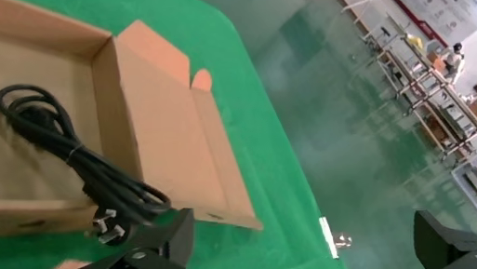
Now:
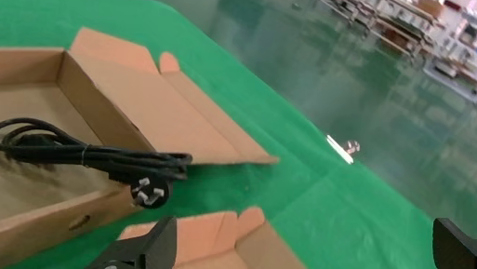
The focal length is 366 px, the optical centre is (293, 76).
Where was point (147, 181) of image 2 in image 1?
[114, 213]
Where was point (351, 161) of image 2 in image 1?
[336, 256]
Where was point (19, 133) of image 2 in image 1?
[30, 101]
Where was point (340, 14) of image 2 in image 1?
[391, 83]
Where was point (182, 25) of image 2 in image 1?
[234, 45]
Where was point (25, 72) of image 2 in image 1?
[68, 42]
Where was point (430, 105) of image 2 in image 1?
[444, 210]
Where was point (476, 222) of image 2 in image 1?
out of view
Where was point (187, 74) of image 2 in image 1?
[215, 98]
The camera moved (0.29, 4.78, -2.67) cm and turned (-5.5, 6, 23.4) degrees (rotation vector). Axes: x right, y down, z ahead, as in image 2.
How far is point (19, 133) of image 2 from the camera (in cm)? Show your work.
In image 1: (30, 101)
Lens distortion: too large to triangulate
Estimated depth ≈ 38.7 cm
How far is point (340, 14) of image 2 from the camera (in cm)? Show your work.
In image 1: (391, 83)
Lens distortion: small
With the camera's turn undone = (391, 83) rotated by (5.5, -6, -23.4) degrees = (340, 18)
Disparity in y = 18 − 14 = 4 px, too small to triangulate
Estimated depth ≈ 549.7 cm
